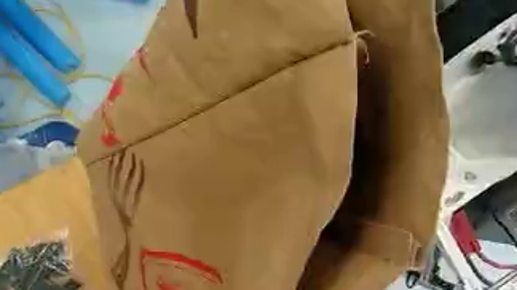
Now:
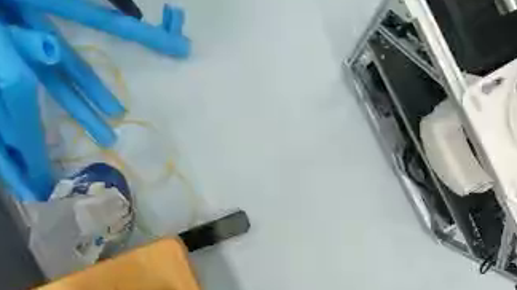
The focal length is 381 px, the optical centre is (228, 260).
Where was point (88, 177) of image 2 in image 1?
[43, 136]
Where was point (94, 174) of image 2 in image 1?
[51, 133]
